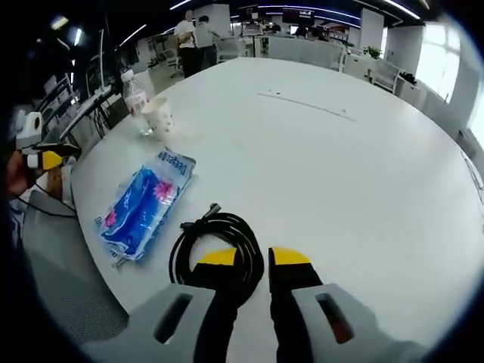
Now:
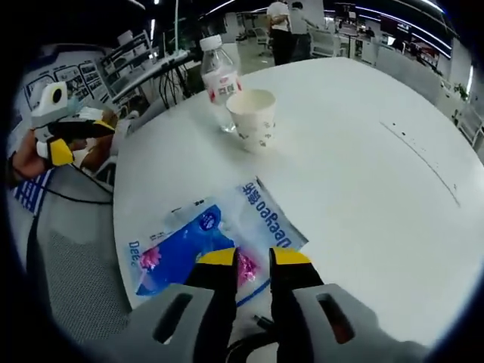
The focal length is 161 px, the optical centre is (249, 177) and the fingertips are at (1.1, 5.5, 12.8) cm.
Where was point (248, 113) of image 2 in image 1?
[152, 111]
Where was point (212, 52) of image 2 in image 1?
[128, 82]
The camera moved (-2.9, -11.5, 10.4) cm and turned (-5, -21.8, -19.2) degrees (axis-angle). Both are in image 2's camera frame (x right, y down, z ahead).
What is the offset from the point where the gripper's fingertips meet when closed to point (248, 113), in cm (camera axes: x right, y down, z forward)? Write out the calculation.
Match in image 1: (152, 111)
Lens distortion: too large to triangulate
Depth ≈ 17.5 cm
Right of the camera ≈ -0.1 cm
Down from the camera ≈ -7.4 cm
From the fingertips = (right, down, depth) - fingertips = (-0.1, -7.4, 17.5) - (1.1, 5.5, 12.8) = (-1.2, -12.9, 4.7) cm
Between the fingers? no
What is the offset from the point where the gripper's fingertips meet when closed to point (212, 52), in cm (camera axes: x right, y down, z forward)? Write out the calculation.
Match in image 1: (128, 82)
Lens distortion: too large to triangulate
Depth ≈ 17.6 cm
Right of the camera ≈ -5.3 cm
Down from the camera ≈ -18.1 cm
From the fingertips = (right, down, depth) - fingertips = (-5.3, -18.1, 17.6) - (1.1, 5.5, 12.8) = (-6.4, -23.6, 4.8) cm
Between the fingers? no
